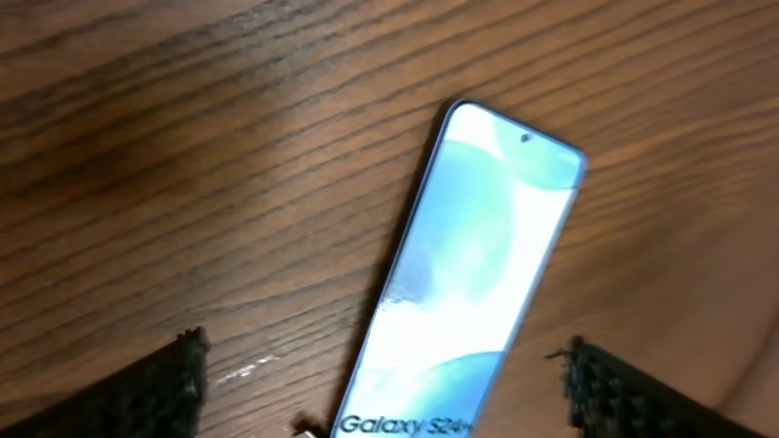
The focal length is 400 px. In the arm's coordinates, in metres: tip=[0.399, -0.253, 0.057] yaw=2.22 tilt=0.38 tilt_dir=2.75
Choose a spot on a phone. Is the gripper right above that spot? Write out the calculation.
Phone: at (504, 172)
Going straight down, the gripper lands at: (333, 263)
Offset right in the image ≈ 0.070 m
Offset up in the image ≈ 0.035 m
Image right, in the arm's axes = (cos(yaw), sin(yaw)) = (cos(2.22), sin(2.22)) = (-0.605, 0.797)
Image up, in the arm's axes = (-sin(yaw), cos(yaw)) = (-0.797, -0.605)
Move = offset right * image right + offset up * image up = 0.070 * (-0.605, 0.797) + 0.035 * (-0.797, -0.605) = (-0.070, 0.035) m
New position = tip + move = (0.399, -0.253) + (-0.070, 0.035) = (0.329, -0.218) m
Distance to move = sqrt((-0.070)^2 + 0.035^2) = 0.078 m
Lined up (within 0.02 m)? 0.078 >= 0.02, so no
